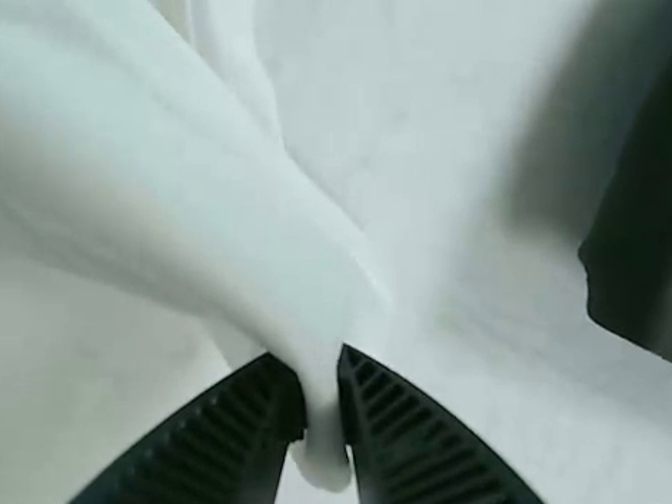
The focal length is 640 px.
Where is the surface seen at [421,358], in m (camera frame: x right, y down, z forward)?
(0.025, 0.031, 0.184)

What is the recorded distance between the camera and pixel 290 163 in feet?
0.571

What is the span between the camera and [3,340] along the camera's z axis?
6.60 inches

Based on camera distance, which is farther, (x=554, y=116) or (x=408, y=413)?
(x=554, y=116)

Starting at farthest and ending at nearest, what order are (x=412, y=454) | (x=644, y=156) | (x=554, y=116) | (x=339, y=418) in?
(x=554, y=116)
(x=644, y=156)
(x=339, y=418)
(x=412, y=454)

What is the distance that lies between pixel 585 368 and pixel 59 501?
6.02 inches

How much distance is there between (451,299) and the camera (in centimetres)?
18.5

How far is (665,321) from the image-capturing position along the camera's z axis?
5.71 inches

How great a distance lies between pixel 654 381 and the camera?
0.641 feet

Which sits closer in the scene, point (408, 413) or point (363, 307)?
point (408, 413)

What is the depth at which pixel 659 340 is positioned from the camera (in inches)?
5.72

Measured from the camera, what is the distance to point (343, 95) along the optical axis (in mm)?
177

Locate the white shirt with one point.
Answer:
(170, 168)

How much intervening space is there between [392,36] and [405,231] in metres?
0.053

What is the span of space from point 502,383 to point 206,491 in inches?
4.68

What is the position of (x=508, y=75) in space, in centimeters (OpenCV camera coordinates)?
(4.9, -5.0, 18.4)

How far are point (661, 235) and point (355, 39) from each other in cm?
9.3

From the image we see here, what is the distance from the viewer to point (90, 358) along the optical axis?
0.171m
